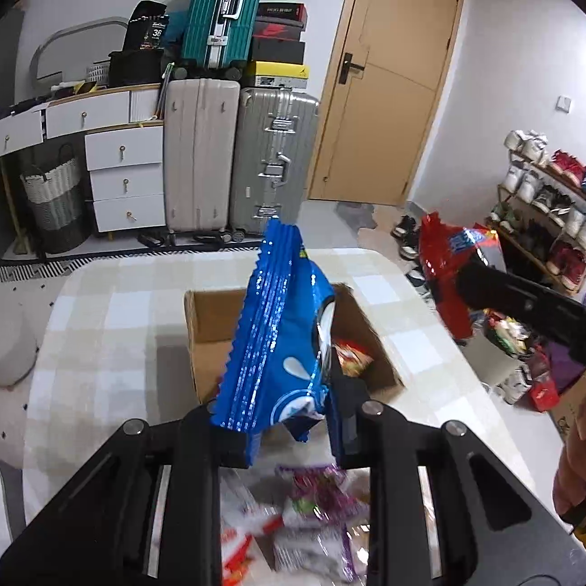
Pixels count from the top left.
Of the two, the open brown cardboard box at pixel <209, 316> and the glossy blue foil cookie packet at pixel <279, 343>, the farther is the open brown cardboard box.
The pale checked cloth at pixel <123, 316> appears at a camera distance of 15 in.
